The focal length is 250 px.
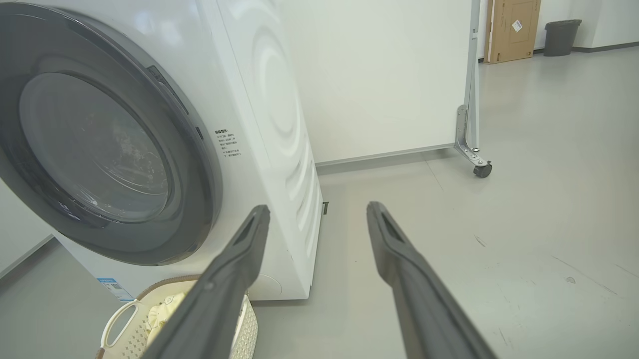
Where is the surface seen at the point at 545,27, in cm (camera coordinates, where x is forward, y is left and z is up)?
(250.2, -243.3, 160.7)

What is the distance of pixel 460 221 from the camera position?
752mm

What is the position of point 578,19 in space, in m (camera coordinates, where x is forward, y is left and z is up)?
(2.238, -2.552, 1.551)

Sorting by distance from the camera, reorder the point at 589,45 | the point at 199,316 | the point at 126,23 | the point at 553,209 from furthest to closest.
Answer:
the point at 589,45
the point at 553,209
the point at 126,23
the point at 199,316

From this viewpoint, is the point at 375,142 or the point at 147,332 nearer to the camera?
the point at 147,332

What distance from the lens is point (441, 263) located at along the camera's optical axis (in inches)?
25.16

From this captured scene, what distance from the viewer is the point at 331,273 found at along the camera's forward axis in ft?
2.242

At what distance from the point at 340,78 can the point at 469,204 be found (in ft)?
2.088

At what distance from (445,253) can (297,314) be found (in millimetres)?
418

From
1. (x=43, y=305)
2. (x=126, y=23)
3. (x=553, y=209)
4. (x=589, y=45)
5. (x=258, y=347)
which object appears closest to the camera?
(x=126, y=23)

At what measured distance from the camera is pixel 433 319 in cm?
6.3

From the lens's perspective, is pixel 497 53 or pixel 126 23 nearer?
pixel 126 23

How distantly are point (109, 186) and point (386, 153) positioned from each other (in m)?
0.947

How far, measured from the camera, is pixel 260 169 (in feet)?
1.374

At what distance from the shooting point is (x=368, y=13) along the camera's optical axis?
835mm

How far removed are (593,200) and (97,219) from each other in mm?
1297

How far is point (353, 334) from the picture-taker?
1.745 ft

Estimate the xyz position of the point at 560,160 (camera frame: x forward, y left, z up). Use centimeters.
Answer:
(89.1, -90.8, 6.7)

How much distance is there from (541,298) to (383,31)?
0.882m

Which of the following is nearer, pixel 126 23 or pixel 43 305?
pixel 126 23

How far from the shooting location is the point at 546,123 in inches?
45.22

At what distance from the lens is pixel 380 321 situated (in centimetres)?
54.2

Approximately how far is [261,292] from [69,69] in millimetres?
553
